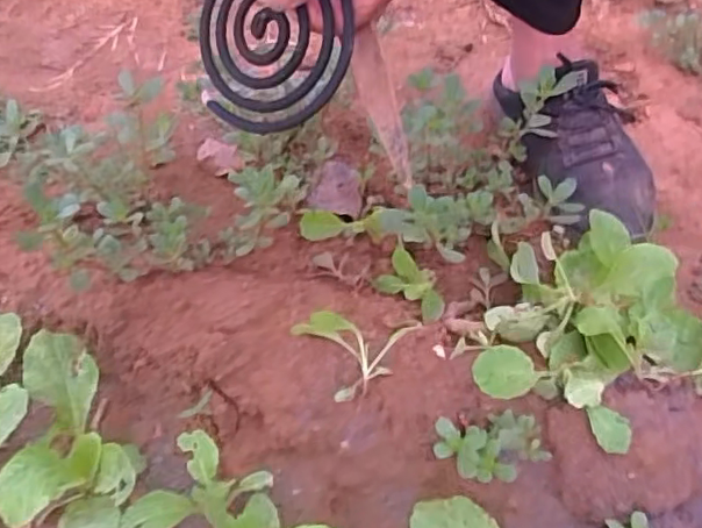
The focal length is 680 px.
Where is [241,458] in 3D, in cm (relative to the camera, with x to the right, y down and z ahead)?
(-7.3, 12.7, 46.7)

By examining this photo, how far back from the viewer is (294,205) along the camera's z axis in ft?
1.954

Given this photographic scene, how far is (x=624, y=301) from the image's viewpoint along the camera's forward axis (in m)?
0.466

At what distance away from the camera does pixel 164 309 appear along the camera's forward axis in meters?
0.491

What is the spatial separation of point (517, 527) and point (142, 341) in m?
0.274

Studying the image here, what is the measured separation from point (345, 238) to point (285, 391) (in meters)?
0.169

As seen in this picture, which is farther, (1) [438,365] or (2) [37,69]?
(2) [37,69]

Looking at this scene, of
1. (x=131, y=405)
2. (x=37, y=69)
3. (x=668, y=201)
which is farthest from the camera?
(x=37, y=69)

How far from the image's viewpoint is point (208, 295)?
49.0 centimetres

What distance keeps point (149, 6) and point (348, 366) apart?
656 mm

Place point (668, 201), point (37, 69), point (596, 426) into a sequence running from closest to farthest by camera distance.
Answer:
point (596, 426) → point (668, 201) → point (37, 69)

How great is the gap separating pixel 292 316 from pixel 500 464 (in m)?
0.173

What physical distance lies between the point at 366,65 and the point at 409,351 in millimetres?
185

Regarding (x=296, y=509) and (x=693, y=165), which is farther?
(x=693, y=165)

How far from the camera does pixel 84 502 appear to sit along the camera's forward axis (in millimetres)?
412

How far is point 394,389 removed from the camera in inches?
17.59

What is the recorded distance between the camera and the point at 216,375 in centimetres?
46.5

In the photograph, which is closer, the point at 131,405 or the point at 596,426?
the point at 596,426

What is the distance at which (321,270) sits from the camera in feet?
1.770

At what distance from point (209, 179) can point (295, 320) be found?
23.8 centimetres

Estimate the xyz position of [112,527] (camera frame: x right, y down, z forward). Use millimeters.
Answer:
(-132, 144, 394)

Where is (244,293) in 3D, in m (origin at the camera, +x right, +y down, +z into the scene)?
(-0.075, 0.020, 0.486)

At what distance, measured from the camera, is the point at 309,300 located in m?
0.498
